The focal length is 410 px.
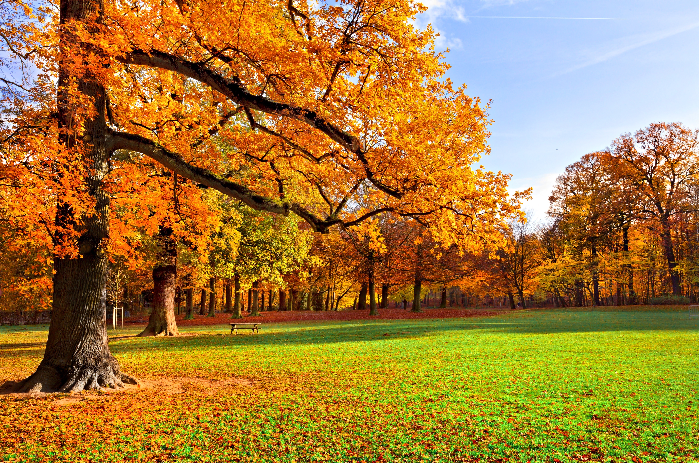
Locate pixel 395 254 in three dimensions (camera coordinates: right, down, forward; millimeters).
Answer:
(3780, 1908, 34062)

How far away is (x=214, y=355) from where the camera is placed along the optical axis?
12344 mm

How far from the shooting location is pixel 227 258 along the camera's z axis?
2239 cm

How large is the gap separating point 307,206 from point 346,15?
1402 centimetres

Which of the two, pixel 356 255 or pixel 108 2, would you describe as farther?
pixel 356 255

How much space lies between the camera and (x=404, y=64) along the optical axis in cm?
910

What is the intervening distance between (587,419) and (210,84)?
8426 mm

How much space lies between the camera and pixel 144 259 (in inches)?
779

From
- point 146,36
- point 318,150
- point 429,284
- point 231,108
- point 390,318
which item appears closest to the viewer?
point 146,36

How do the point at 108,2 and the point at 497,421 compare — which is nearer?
the point at 497,421

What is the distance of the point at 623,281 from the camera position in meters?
35.8

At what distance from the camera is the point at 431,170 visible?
421 inches

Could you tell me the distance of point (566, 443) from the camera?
15.5ft

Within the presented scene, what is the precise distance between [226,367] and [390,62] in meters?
8.16

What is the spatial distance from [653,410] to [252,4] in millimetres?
10778

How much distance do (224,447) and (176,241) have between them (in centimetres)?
1445

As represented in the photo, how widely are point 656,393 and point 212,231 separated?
49.2ft

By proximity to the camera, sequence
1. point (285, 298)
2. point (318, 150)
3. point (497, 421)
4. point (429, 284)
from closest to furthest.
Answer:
1. point (497, 421)
2. point (318, 150)
3. point (429, 284)
4. point (285, 298)

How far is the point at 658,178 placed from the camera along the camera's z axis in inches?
1407

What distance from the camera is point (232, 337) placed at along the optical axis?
1794 centimetres

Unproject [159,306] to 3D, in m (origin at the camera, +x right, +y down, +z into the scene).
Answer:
(-8.56, 3.40, 18.72)

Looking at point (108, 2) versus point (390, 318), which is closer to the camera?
point (108, 2)

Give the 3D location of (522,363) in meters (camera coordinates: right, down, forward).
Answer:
(4.11, 3.13, 9.84)
